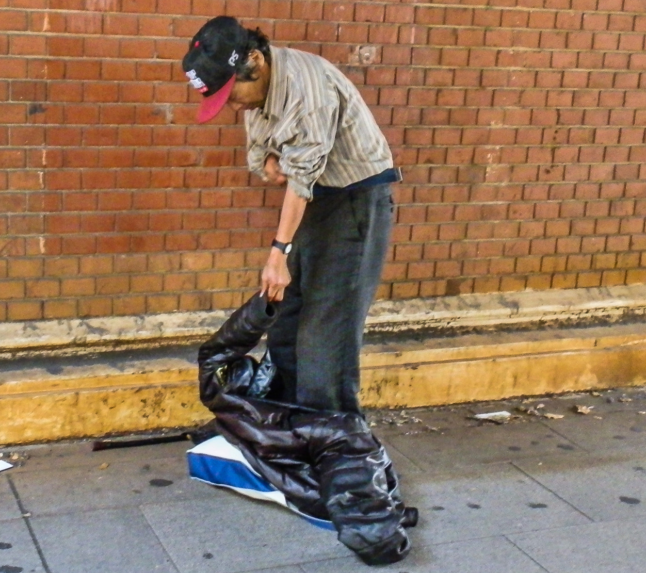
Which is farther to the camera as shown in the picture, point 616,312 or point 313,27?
point 616,312

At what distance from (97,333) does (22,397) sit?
42 cm

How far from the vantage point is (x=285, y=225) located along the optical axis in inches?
165

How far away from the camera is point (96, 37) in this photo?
4.77 m

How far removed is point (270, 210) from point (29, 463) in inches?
61.8

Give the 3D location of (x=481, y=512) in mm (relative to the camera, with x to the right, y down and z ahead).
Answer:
(652, 929, 4695)

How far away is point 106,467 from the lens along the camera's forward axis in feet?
16.0

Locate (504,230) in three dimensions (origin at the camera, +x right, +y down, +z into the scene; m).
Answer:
(0.95, -0.29, 5.90)

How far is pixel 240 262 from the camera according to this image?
534cm

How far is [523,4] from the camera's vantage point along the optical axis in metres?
5.63

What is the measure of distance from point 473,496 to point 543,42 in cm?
238

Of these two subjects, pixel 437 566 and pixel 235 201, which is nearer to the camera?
pixel 437 566

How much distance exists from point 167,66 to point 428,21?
133 cm

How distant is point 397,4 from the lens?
5.33 meters

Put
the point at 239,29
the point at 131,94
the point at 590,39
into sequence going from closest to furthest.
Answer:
the point at 239,29 < the point at 131,94 < the point at 590,39

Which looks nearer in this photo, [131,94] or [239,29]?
[239,29]

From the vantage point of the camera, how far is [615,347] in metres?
6.18

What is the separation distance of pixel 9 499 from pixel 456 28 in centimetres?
301

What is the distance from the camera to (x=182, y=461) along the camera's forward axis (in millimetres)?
4970

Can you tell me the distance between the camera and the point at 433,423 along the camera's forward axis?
559 cm

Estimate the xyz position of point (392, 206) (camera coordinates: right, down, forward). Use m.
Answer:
(0.28, -0.33, 4.61)

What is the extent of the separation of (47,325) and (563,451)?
246 centimetres

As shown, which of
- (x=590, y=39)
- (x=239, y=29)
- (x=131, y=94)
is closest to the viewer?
(x=239, y=29)
